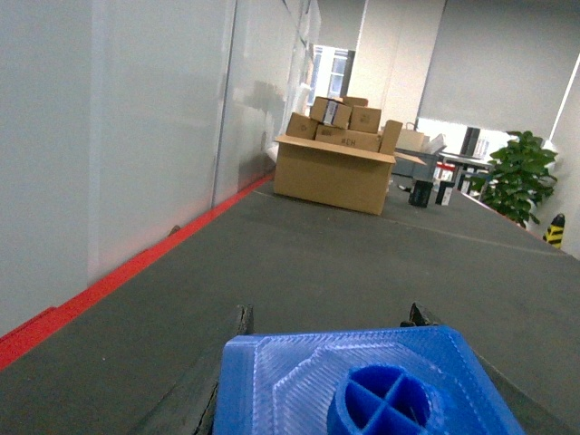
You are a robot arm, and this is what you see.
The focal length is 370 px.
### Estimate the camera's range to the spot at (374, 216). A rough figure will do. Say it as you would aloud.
one hundred fifty centimetres

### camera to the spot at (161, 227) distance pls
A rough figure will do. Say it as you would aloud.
eighty-nine centimetres

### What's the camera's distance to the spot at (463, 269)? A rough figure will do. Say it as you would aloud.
one hundred five centimetres

